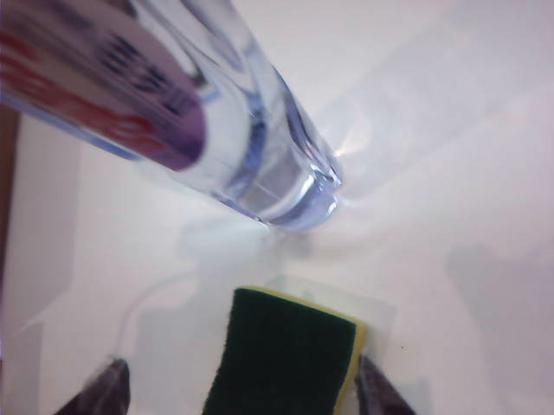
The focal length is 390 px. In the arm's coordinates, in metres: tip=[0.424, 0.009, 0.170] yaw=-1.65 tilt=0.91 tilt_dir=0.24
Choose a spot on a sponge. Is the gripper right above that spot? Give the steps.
Sponge: pixel (291, 354)
Where the gripper would land: (348, 345)
Offset right in the image ≈ -0.031 m
Offset up in the image ≈ -0.005 m
Image right, in the arm's axes = (cos(yaw), sin(yaw)) = (cos(-1.65), sin(-1.65)) = (-0.079, -0.997)
Image up, in the arm's axes = (-sin(yaw), cos(yaw)) = (0.997, -0.079)
Move = offset right × image right + offset up × image up = -0.031 × (-0.079, -0.997) + (-0.005) × (0.997, -0.079) = (-0.003, 0.031) m
Goal = tip + move = (0.424, 0.009) + (-0.003, 0.031) = (0.421, 0.040) m
Distance to move = √((-0.003)² + 0.031²) = 0.031 m
Lined up (within 0.02 m)? 0.031 ≥ 0.02, so no
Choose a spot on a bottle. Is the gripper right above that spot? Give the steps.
Bottle: pixel (168, 82)
Where the gripper would land: (348, 345)
Offset right in the image ≈ -0.011 m
Offset up in the image ≈ 0.063 m
Image right, in the arm's axes = (cos(yaw), sin(yaw)) = (cos(-1.65), sin(-1.65)) = (-0.079, -0.997)
Image up, in the arm's axes = (-sin(yaw), cos(yaw)) = (0.997, -0.079)
Move = offset right × image right + offset up × image up = -0.011 × (-0.079, -0.997) + 0.063 × (0.997, -0.079) = (0.064, 0.006) m
Goal = tip + move = (0.424, 0.009) + (0.064, 0.006) = (0.488, 0.015) m
Distance to move = √(0.064² + 0.006²) = 0.064 m
Lined up (within 0.02 m)? 0.064 ≥ 0.02, so no
